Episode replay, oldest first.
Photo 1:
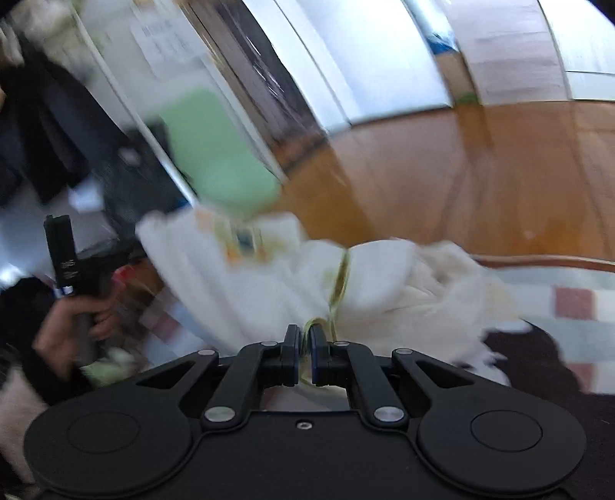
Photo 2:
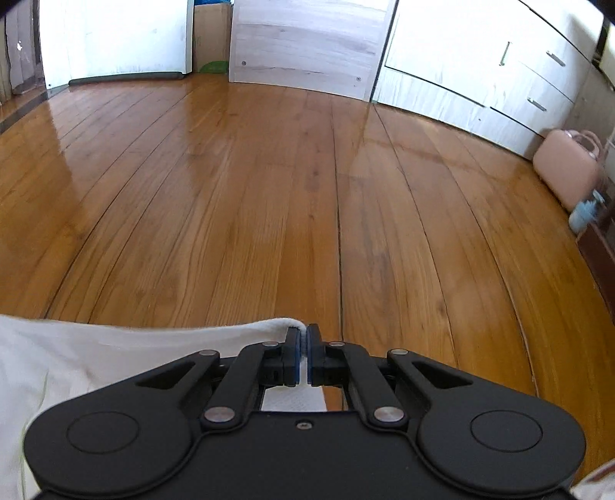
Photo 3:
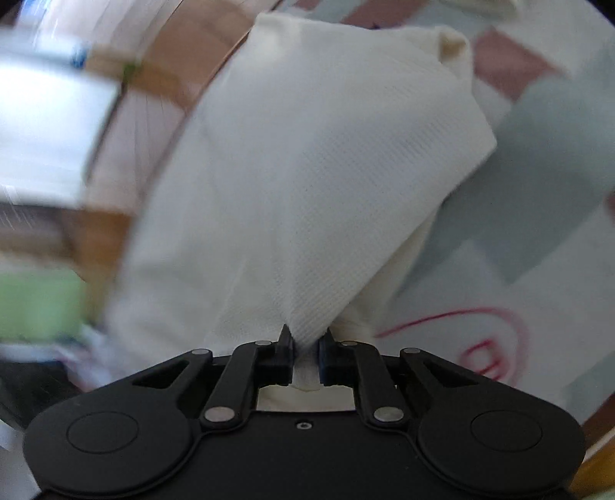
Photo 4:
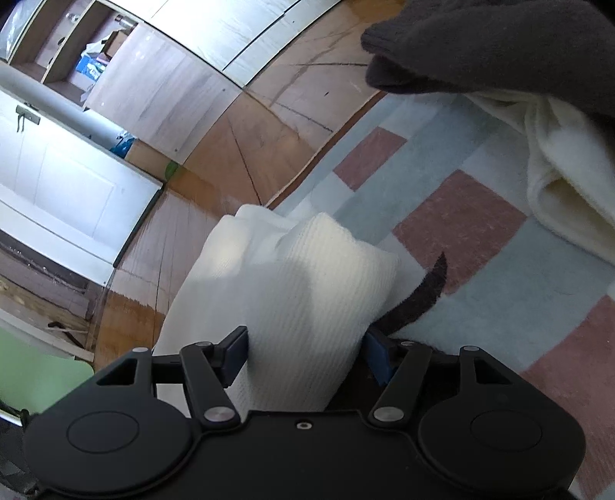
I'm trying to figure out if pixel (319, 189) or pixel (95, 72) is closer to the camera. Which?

Pretty sure it's pixel (319, 189).

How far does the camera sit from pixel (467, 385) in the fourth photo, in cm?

6.3 centimeters.

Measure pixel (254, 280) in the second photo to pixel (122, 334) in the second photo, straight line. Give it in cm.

~13.9 centimeters

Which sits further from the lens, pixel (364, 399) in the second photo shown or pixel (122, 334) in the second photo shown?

Pixel (122, 334) in the second photo shown, it's more distant.

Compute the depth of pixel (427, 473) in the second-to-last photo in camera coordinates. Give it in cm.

Roughly 4.0 centimeters from the viewpoint.

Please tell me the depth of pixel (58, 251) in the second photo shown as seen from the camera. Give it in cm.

It's roughly 26.8 centimeters from the lens.

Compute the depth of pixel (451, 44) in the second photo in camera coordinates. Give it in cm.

57.6 centimeters from the camera.

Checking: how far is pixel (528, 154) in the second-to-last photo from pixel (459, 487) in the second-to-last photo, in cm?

About 14.6 centimeters.

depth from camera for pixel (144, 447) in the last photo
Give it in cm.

I'd say 4.3 centimeters.

